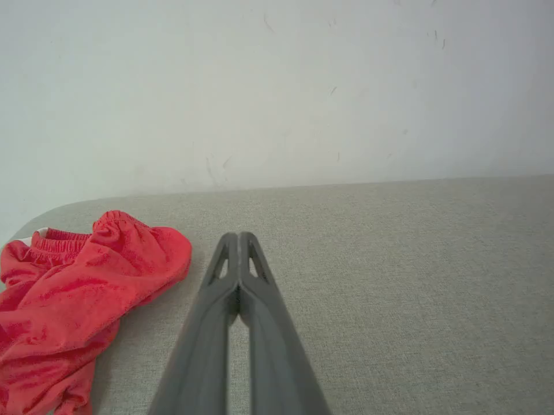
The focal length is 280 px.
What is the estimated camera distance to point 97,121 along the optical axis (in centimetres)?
48.7

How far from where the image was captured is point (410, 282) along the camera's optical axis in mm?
286

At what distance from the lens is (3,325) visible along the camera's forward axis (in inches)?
7.58

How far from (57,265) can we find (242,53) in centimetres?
40.4

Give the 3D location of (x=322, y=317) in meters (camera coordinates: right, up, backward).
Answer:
(0.038, -0.094, -0.249)

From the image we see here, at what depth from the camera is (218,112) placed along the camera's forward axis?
0.510 m

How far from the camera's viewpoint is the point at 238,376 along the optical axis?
0.685 feet

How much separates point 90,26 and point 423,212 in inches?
21.92

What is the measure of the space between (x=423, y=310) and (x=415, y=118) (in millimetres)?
427

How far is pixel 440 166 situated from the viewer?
0.640m

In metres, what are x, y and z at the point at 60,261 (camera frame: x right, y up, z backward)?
(-0.214, -0.054, -0.259)

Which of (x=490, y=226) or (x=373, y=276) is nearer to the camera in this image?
(x=373, y=276)

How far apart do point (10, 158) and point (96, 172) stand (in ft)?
0.549

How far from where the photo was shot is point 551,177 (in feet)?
1.613

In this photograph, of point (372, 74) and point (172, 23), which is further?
point (372, 74)

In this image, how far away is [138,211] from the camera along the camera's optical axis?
400 millimetres

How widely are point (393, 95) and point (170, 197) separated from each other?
0.434 m

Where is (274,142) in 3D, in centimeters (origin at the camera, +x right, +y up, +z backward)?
(-0.6, 12.8, -55.8)

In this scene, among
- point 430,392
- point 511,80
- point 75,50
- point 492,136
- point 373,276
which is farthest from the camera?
point 492,136

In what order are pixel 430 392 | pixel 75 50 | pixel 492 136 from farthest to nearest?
pixel 492 136, pixel 75 50, pixel 430 392

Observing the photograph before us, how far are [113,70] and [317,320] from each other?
0.488 meters

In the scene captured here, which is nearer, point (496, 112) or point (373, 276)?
point (373, 276)

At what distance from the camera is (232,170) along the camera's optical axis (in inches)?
22.98
